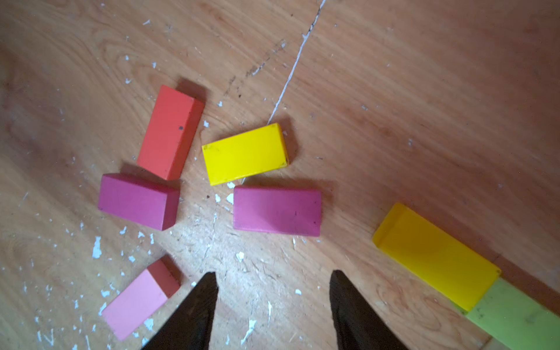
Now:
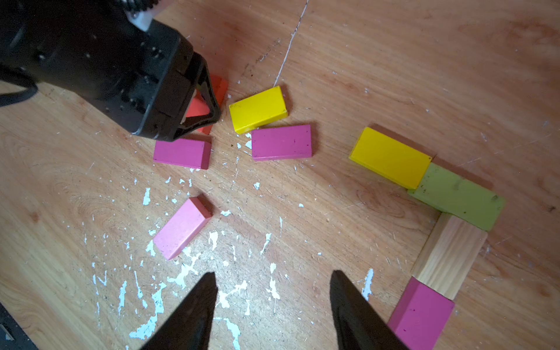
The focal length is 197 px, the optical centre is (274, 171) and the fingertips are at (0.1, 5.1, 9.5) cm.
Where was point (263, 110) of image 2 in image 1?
[253, 158]
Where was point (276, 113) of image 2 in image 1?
[271, 166]
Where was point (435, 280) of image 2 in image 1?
out of view
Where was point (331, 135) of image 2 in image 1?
[349, 202]
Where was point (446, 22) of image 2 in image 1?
[558, 44]
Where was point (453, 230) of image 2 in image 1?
out of view
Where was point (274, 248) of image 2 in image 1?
[258, 339]
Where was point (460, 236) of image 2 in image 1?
out of view
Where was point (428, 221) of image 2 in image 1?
[472, 342]
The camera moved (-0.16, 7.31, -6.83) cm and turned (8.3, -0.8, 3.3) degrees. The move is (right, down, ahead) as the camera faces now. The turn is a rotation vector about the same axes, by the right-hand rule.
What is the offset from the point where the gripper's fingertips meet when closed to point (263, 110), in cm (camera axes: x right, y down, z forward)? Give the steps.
Same point in image 1: (253, 158)
Lens distortion: small
Without the rotation = (253, 158) rotated by (-8.3, 0.8, -3.3) degrees = (256, 188)
Shift in y = 188 - 110 = 78 px
Pixels from centre = 188 - 171 = 17 px
Depth = (focal length * move down - pixels from centre * move ahead) / shift = (197 * 7.31 - 17 * (-6.83)) / 78 = (1440.07 - (-116.11)) / 78 = 1556.18 / 78 = 20.0 cm
Right of the camera: about -1.1 cm
Down from the camera: about -5.8 cm
From the fingertips = (right, down, depth) - fingertips = (-1.1, -5.8, 20.0) - (0.1, 5.1, 9.5) = (-1.2, -10.9, 10.5) cm
Between the fingers? no
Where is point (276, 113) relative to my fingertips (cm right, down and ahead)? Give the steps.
Same point in image 1: (271, 166)
Lens distortion: small
Without the rotation = (271, 166) rotated by (-8.3, 0.8, -3.3) degrees = (274, 195)
Shift in y = 195 - 113 = 82 px
Pixels from centre = 195 - 171 = 24 px
Depth = (focal length * move down - pixels from centre * move ahead) / shift = (197 * 7.31 - 24 * (-6.83)) / 82 = (1440.07 - (-163.92)) / 82 = 1603.99 / 82 = 19.6 cm
Right of the camera: about 0.2 cm
Down from the camera: about -5.4 cm
From the fingertips = (right, down, depth) - fingertips = (0.2, -5.4, 19.6) - (0.1, 5.1, 9.5) = (0.1, -10.5, 10.1) cm
Between the fingers? no
